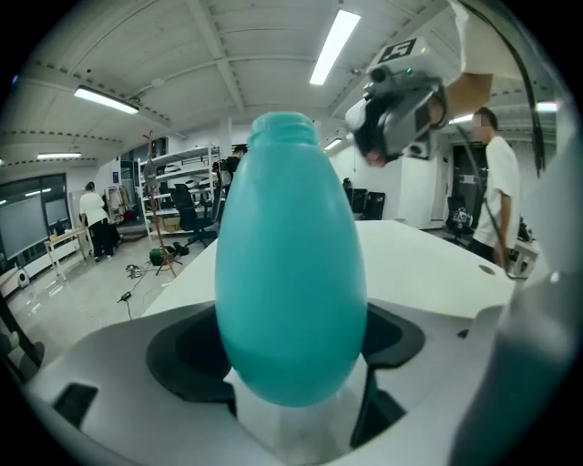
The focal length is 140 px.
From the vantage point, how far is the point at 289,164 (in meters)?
0.116

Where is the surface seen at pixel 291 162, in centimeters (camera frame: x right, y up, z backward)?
(0.0, 6.4, -11.7)

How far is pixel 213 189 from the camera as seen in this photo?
270.8 centimetres

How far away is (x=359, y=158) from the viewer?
393.3 cm

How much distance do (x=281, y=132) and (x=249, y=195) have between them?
7.1 cm

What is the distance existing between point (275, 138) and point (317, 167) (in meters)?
0.050

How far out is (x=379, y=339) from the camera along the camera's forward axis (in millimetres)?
117

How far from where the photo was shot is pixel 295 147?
11.8cm

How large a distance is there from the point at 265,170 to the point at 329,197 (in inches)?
2.44

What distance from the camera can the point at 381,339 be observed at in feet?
0.384

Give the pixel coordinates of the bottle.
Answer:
[290, 265]

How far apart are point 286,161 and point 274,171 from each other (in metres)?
0.015

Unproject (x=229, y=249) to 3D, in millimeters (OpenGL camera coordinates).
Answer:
(-55, -15, -117)

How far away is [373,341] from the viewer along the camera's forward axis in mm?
119

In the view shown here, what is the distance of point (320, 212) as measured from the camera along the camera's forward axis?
11.6 centimetres
